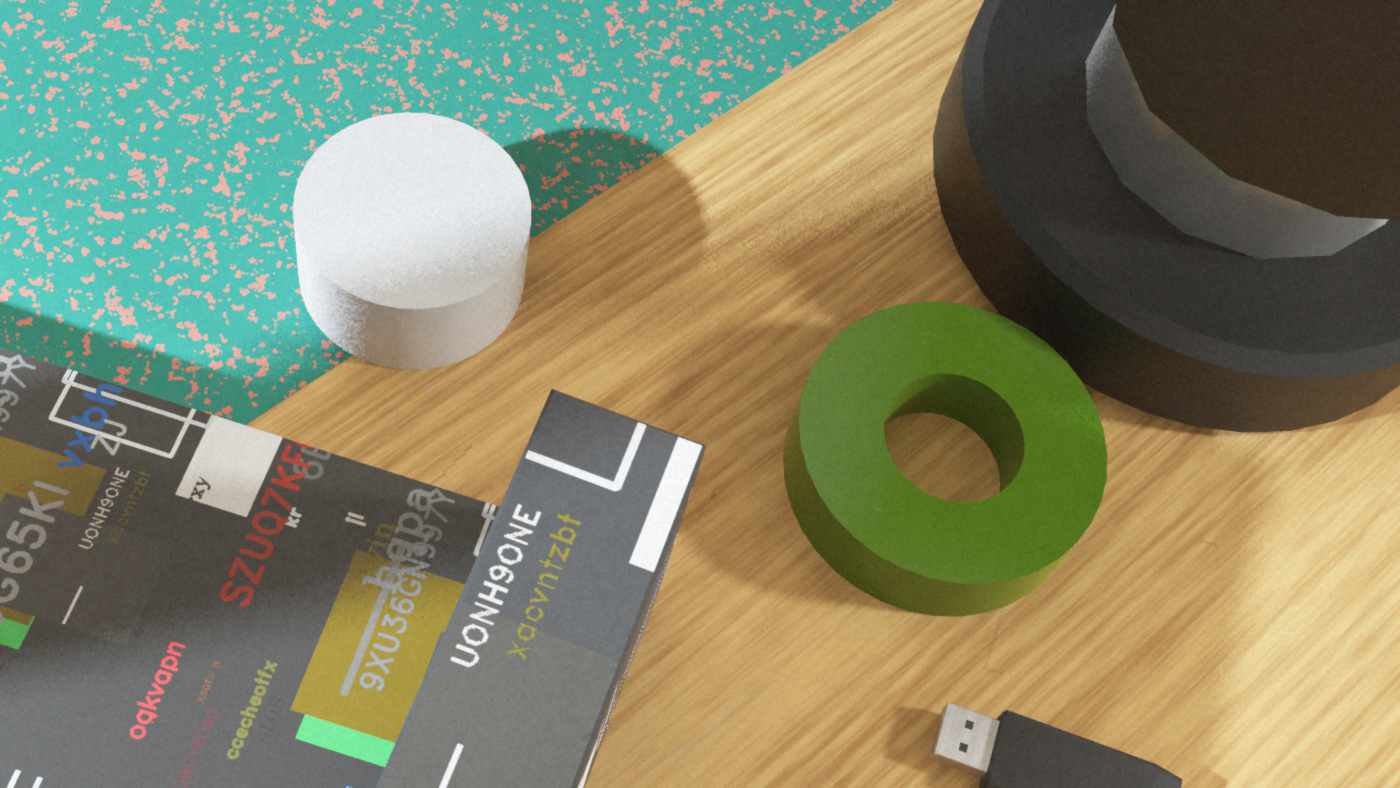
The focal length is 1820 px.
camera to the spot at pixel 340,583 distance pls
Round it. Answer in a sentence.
The depth at the spot at pixel 340,583 is 36 cm.
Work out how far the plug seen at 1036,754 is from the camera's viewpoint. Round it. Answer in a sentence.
The z-distance from the camera to the plug seen at 1036,754 is 38 cm.
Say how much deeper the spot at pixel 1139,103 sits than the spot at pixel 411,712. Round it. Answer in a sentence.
The additional distance from the camera to the spot at pixel 1139,103, beyond the spot at pixel 411,712, is 11 cm.
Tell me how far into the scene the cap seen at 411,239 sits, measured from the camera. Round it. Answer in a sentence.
The cap seen at 411,239 lies at roughly 40 cm from the camera.
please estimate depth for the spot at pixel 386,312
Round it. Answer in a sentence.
Looking through the camera, the spot at pixel 386,312 is about 39 cm away.
